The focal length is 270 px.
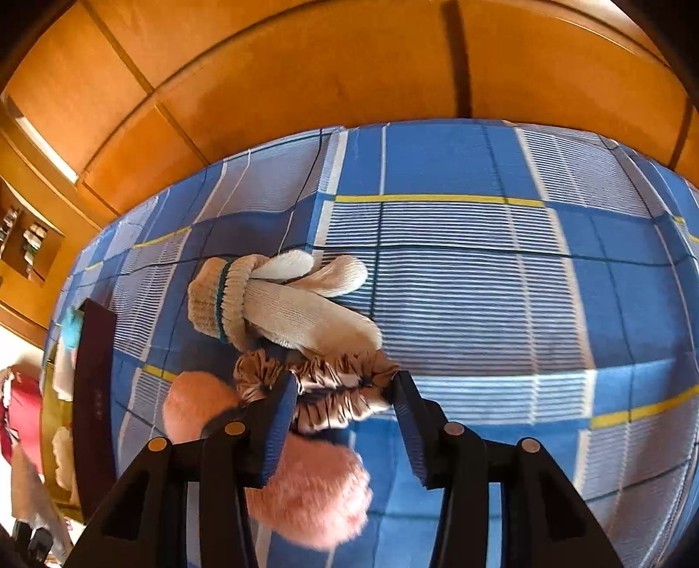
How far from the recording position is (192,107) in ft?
0.818

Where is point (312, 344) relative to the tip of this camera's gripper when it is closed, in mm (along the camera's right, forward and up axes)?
(-16, 3, 17)

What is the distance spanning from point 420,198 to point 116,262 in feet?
1.537

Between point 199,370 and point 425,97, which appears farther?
point 425,97

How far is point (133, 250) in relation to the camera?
0.311 metres

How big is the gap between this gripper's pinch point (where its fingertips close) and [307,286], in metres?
0.056

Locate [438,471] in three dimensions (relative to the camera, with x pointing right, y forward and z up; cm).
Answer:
(2.7, 6.3, -4.7)

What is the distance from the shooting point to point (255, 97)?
246 mm

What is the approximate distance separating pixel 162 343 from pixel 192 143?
314mm

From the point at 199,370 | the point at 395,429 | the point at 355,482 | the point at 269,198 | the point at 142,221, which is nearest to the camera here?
the point at 355,482

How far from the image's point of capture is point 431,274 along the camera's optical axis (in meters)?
0.153

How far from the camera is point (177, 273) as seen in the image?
230mm

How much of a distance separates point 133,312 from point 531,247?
14.72 inches

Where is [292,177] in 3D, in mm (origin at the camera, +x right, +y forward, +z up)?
(-49, 237, 125)

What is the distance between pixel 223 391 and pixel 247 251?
12.3 cm

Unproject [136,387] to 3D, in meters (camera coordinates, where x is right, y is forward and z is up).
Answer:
(-0.193, 0.186, -0.076)

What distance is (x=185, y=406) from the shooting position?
117mm

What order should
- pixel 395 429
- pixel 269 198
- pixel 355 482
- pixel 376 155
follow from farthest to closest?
pixel 269 198 → pixel 376 155 → pixel 395 429 → pixel 355 482

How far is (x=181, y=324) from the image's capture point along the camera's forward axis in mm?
198

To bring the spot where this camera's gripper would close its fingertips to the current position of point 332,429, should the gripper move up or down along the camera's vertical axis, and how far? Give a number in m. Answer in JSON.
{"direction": "down", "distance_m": 0.028}

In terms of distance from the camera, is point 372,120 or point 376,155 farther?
point 372,120

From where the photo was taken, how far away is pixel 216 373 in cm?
16.8

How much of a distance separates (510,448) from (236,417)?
0.380ft

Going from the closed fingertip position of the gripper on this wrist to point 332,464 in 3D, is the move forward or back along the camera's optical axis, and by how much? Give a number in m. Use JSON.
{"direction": "back", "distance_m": 0.031}

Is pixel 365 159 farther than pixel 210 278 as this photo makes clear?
Yes

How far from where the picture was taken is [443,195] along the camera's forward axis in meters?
0.175

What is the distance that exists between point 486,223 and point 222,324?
0.586ft
